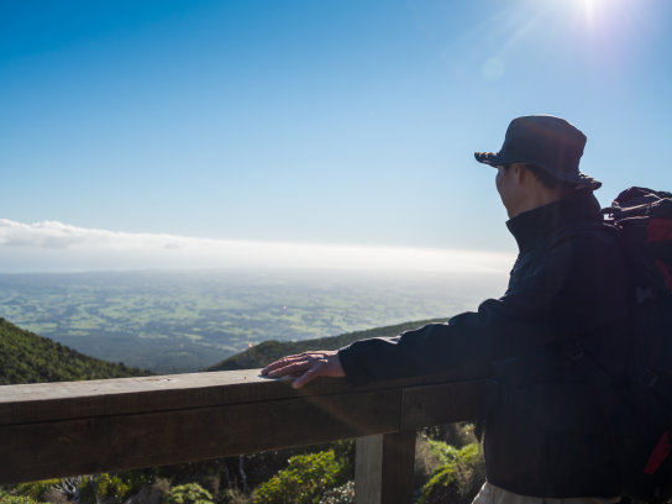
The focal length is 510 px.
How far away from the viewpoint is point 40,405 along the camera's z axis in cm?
130

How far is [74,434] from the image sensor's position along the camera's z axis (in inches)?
53.1

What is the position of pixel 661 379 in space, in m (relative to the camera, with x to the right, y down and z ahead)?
(1.01, 0.40, 1.54)

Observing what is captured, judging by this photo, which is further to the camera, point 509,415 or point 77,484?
point 77,484

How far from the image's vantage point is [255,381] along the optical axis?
1.59 m

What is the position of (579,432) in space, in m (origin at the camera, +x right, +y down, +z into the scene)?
(0.77, 0.57, 1.59)

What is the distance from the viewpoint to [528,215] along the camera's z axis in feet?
6.20

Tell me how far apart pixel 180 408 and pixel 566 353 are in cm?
122

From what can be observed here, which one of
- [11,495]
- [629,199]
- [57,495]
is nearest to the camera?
[629,199]

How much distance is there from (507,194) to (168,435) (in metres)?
1.47

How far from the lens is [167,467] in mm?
7077

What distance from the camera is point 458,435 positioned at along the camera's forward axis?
8245mm

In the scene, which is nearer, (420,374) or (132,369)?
(420,374)

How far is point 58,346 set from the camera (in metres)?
15.1

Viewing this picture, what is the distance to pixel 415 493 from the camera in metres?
5.64

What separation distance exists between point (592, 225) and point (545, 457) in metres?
0.77

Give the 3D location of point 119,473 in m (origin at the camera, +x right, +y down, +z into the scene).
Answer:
(-2.53, 2.60, 6.02)

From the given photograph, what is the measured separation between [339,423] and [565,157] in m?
1.28

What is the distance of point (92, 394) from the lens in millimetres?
1360

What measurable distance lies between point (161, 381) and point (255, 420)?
309mm

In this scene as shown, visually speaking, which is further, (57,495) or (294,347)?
(294,347)

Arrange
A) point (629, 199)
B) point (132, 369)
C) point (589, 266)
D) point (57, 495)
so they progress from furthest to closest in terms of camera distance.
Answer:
point (132, 369) > point (57, 495) > point (629, 199) > point (589, 266)

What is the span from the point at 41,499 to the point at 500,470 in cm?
486
